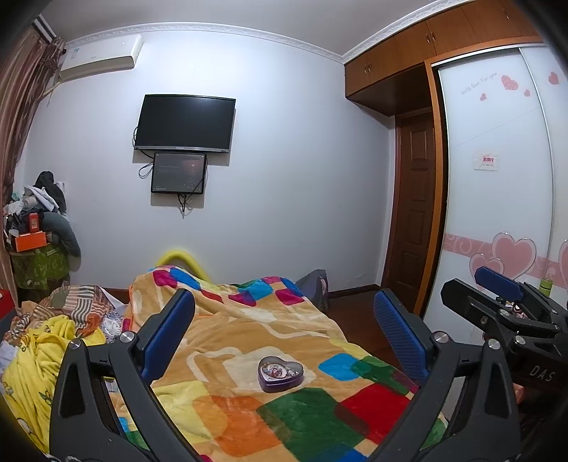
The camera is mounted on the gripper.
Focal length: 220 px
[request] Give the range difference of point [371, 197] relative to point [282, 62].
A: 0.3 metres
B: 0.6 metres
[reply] B
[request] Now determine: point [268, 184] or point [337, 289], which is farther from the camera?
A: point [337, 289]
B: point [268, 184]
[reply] A
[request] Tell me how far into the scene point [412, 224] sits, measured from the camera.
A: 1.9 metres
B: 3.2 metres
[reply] A
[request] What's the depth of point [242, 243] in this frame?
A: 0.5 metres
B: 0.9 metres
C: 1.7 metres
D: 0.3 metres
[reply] C
